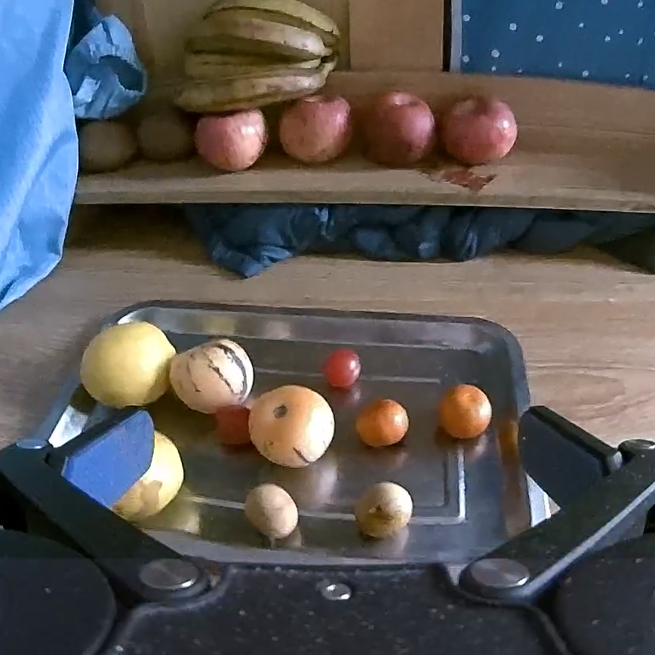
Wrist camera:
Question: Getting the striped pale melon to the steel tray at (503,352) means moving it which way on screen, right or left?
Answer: right

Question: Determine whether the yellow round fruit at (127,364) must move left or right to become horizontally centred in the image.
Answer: right

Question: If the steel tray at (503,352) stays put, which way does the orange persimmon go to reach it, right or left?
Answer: right

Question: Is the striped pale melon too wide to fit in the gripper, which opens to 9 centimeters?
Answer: no

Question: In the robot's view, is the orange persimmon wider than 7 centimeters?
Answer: no

